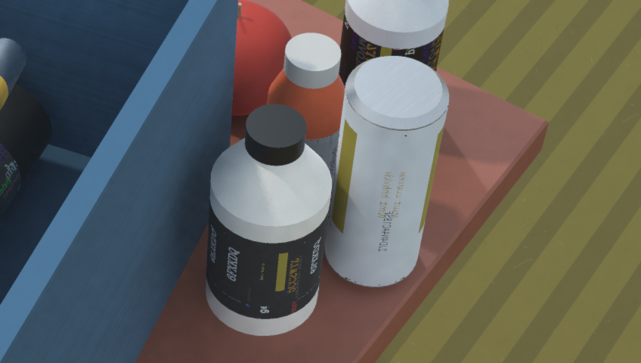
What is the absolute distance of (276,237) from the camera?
0.784 m

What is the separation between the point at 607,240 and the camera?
1.716 m

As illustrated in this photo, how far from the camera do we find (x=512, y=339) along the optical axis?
1.614 m

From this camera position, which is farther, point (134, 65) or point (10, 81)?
point (134, 65)

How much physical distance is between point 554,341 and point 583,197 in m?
0.210

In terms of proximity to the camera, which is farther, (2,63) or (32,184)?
(32,184)

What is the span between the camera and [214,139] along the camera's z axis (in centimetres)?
85.0

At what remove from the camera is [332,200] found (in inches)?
33.32

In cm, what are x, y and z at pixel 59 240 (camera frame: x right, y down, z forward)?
(-11.0, 2.5, 65.9)

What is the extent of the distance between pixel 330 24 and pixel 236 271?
0.855 ft

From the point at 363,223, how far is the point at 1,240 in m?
0.204

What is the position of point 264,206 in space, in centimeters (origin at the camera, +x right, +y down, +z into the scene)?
(-2.8, 1.3, 77.6)

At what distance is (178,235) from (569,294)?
2.941 feet

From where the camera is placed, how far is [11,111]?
0.861 meters

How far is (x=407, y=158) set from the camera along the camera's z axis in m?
0.793

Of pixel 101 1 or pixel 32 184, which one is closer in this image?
pixel 101 1

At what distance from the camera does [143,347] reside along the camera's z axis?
0.833 m
